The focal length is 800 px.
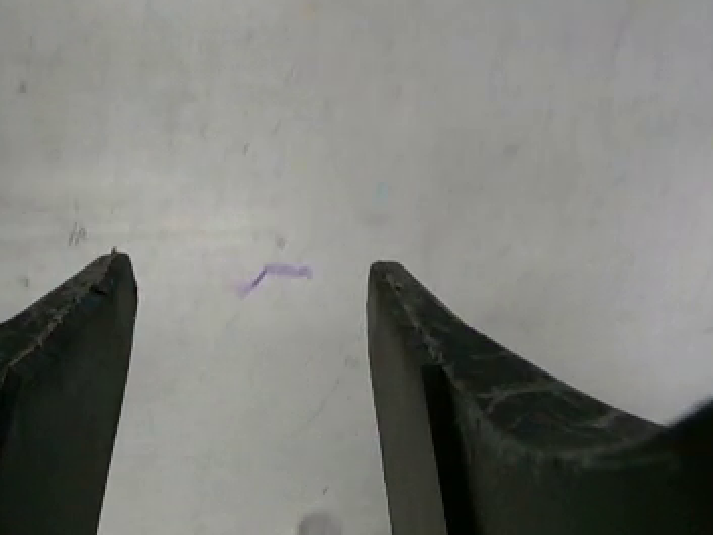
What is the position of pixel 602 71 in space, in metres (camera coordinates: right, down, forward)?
(0.094, -0.075, 0.308)

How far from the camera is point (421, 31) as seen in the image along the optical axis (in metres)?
0.261

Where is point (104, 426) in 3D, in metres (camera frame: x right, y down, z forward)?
(-0.041, 0.026, 0.127)

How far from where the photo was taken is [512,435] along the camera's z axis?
0.232ft

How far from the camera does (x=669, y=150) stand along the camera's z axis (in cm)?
34.1

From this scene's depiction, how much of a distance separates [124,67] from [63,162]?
32 millimetres

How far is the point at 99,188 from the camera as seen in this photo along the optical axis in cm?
22.4

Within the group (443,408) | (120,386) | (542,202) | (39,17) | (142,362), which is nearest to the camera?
(443,408)

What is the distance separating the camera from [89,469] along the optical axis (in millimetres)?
118

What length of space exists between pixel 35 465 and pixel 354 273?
0.630 feet

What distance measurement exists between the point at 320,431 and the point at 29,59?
0.164 m

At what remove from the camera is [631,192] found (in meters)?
0.337

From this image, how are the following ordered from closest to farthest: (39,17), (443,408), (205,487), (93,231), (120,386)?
(443,408), (120,386), (39,17), (93,231), (205,487)

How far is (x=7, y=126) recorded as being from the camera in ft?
0.672

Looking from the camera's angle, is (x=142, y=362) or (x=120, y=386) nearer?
(x=120, y=386)

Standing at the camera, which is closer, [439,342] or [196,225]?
[439,342]

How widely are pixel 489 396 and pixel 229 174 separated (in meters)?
0.171

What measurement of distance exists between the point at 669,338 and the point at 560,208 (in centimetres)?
10.2

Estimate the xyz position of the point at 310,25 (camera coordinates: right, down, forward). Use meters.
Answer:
(-0.014, -0.075, 0.241)

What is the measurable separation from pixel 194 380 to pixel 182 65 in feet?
0.336

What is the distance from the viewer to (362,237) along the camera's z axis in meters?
0.276

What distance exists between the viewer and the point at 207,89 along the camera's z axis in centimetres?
23.1

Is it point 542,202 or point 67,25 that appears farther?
point 542,202
